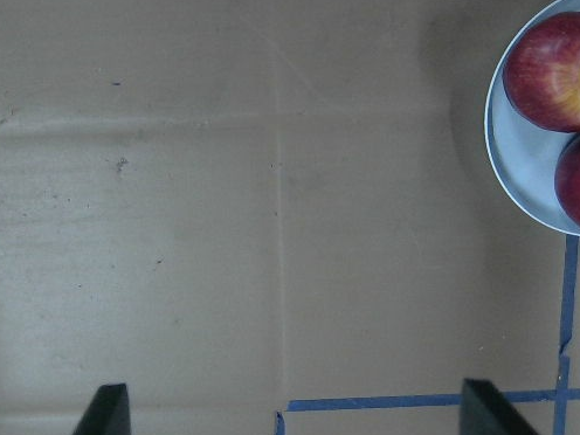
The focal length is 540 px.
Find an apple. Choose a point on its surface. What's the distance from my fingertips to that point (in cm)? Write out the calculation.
Where the fingertips would meet: at (292, 398), depth: about 16.0 cm
Apple: at (565, 67), depth: about 33.9 cm
Ahead = object depth - fingertip depth = 33.9 - 16.0 = 17.9 cm
Right of the fingertips: about 18.4 cm
Down from the fingertips: about -14.1 cm
Total distance = sqrt(ahead^2 + right^2 + down^2) = sqrt(17.9^2 + 18.4^2 + (-14.1)^2) = 29.3 cm
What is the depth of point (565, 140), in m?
0.408
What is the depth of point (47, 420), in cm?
45.1
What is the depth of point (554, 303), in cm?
43.6
